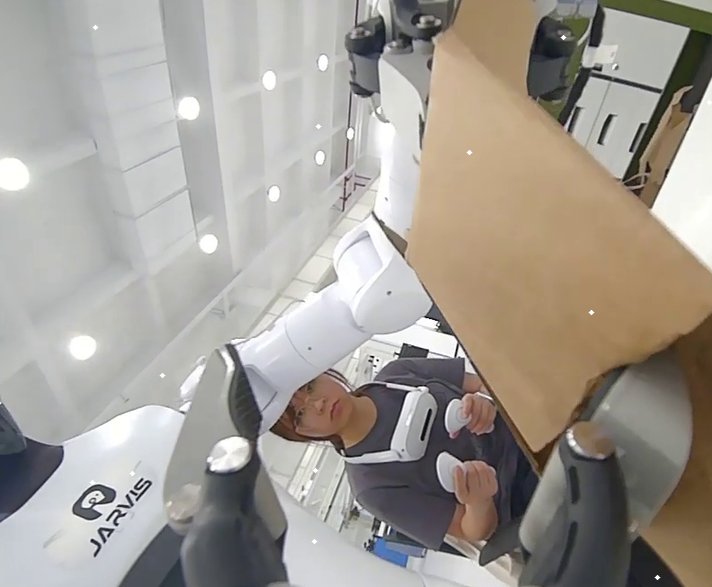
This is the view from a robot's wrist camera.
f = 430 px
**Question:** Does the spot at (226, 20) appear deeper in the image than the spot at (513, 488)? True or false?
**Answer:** True

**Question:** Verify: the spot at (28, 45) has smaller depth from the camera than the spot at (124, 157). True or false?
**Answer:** True

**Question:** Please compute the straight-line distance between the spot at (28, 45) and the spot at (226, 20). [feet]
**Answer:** 6.6 feet

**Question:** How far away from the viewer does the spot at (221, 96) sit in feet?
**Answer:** 16.8 feet

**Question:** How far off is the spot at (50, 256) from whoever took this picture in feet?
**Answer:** 13.5 feet

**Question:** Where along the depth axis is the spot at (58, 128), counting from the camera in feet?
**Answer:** 13.0 feet

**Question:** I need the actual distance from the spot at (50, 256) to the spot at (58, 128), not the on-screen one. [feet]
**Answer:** 3.6 feet

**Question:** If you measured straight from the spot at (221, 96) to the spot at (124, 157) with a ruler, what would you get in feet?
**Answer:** 4.5 feet

